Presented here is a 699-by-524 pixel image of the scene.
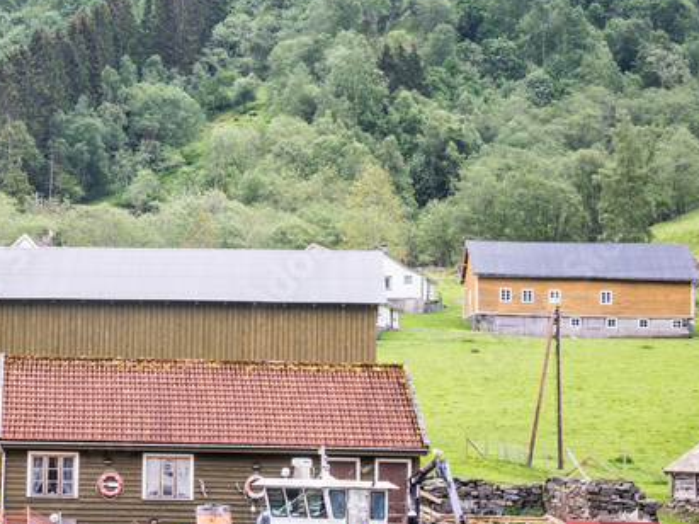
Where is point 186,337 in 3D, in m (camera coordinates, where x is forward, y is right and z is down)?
(54.59, -6.39, 2.98)

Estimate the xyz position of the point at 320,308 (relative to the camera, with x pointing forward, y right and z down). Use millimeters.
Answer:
(55125, -1156, 1843)

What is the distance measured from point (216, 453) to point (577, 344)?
127 feet

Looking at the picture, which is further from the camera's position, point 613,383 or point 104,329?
point 613,383

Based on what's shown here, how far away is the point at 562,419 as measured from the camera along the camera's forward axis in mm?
57745

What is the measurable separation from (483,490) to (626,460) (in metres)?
8.53

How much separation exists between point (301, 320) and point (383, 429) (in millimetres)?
11126

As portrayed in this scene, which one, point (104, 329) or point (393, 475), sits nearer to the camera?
point (393, 475)

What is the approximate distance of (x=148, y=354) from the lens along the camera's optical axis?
54532 mm

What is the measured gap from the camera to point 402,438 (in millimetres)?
44473

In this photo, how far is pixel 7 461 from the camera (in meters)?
42.8

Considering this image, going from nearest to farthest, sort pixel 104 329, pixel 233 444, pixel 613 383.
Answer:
pixel 233 444, pixel 104 329, pixel 613 383

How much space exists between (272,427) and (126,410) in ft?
15.4

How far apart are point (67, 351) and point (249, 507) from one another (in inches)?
540

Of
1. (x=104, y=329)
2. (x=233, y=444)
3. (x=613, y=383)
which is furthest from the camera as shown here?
(x=613, y=383)

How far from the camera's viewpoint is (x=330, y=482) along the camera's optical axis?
3905 centimetres

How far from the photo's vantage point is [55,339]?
54017mm

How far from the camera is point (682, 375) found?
2731 inches

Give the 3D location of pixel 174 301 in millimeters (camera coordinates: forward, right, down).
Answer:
(54629, -6868, 1582)

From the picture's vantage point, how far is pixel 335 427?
146ft

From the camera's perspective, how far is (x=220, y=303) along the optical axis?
54.7 m

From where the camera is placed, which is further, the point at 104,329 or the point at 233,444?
the point at 104,329

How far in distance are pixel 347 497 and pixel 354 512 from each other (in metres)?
0.47
